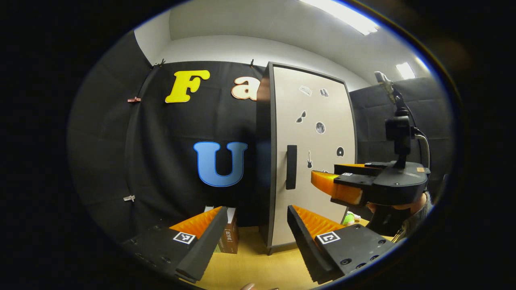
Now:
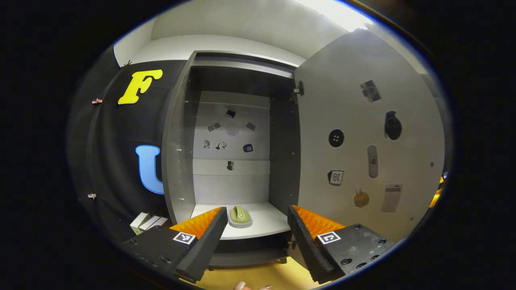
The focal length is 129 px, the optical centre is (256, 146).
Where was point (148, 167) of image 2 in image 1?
[208, 163]
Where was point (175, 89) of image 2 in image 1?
[273, 96]
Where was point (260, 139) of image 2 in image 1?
hidden
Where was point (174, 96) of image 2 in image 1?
[274, 102]
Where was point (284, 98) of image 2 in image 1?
hidden
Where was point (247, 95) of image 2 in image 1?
hidden
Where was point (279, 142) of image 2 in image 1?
hidden
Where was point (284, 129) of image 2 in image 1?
hidden
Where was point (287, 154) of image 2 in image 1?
hidden
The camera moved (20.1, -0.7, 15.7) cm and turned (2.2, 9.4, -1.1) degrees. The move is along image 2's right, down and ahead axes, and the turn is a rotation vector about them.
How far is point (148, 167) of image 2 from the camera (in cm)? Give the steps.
Match in image 1: (208, 163)
Lens distortion: too large to triangulate
Depth by eye ~ 54.3 cm
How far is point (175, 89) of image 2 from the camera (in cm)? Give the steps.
Match in image 1: (273, 96)
Lens distortion: too large to triangulate
Depth by eye ~ 25.6 cm
